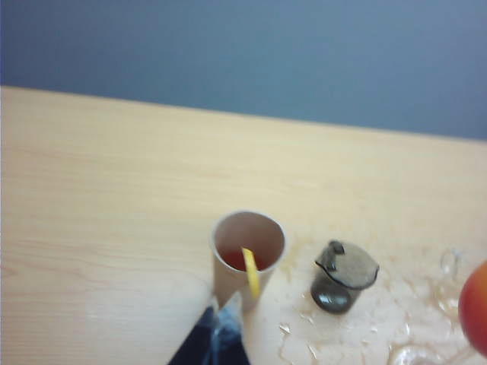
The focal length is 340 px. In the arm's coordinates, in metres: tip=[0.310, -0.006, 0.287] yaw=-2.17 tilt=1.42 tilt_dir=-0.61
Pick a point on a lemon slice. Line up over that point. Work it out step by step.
Lemon slice: pixel (251, 272)
Spot straight below the gripper: below the image
Offset right in the image: about 0.022 m
Offset up in the image: about 0.127 m
Image right, in the arm's axes = (cos(yaw), sin(yaw)) = (cos(-2.17), sin(-2.17)) = (-0.564, -0.826)
Image up, in the arm's axes = (-sin(yaw), cos(yaw)) = (0.826, -0.564)
Move = offset right * image right + offset up * image up = 0.022 * (-0.564, -0.826) + 0.127 * (0.826, -0.564) = (0.092, -0.090) m
Goal = tip + move = (0.310, -0.006) + (0.092, -0.090) = (0.402, -0.096) m
Distance to move = sqrt(0.092^2 + (-0.090)^2) = 0.129 m
Lined up before the move (within 0.02 m)? 0.129 >= 0.02, so no
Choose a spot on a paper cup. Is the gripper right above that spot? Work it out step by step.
Paper cup: pixel (228, 278)
Spot straight below the gripper: below the image
Offset right in the image: about 0.005 m
Offset up in the image: about 0.145 m
Image right, in the arm's axes = (cos(yaw), sin(yaw)) = (cos(-2.17), sin(-2.17)) = (-0.564, -0.826)
Image up, in the arm's axes = (-sin(yaw), cos(yaw)) = (0.826, -0.564)
Move = offset right * image right + offset up * image up = 0.005 * (-0.564, -0.826) + 0.145 * (0.826, -0.564) = (0.117, -0.086) m
Goal = tip + move = (0.310, -0.006) + (0.117, -0.086) = (0.427, -0.092) m
Distance to move = sqrt(0.117^2 + (-0.086)^2) = 0.145 m
Lined up (within 0.02 m)? 0.145 >= 0.02, so no
